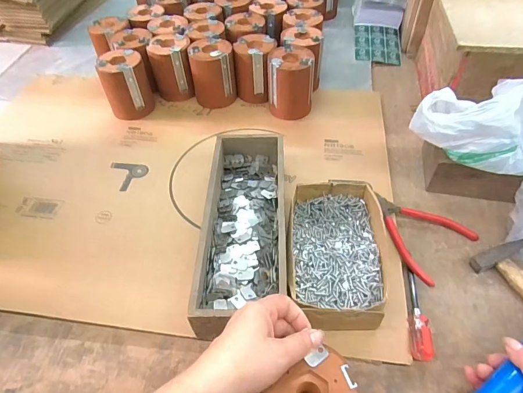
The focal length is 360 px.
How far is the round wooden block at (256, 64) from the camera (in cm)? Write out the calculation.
Edges: (254, 34), (254, 104)
Real size ~ 13.2 cm
Apparent size = 104 - 34 = 70 px
Distance from the camera = focal length * real size / apparent size = 360 * 13.2 / 70 = 67.9 cm
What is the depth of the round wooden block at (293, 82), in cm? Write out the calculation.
Edges: (291, 45), (291, 120)
Real size ~ 13.5 cm
Apparent size = 120 - 45 = 75 px
Distance from the camera = focal length * real size / apparent size = 360 * 13.5 / 75 = 64.8 cm
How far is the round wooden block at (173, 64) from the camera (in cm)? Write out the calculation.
Edges: (167, 34), (173, 101)
Real size ~ 13.0 cm
Apparent size = sqrt((173 - 167)**2 + (101 - 34)**2) = 67 px
Distance from the camera = focal length * real size / apparent size = 360 * 13.0 / 67 = 69.9 cm
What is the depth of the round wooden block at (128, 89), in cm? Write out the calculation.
Edges: (114, 50), (137, 119)
Real size ~ 13.5 cm
Apparent size = sqrt((137 - 114)**2 + (119 - 50)**2) = 73 px
Distance from the camera = focal length * real size / apparent size = 360 * 13.5 / 73 = 66.6 cm
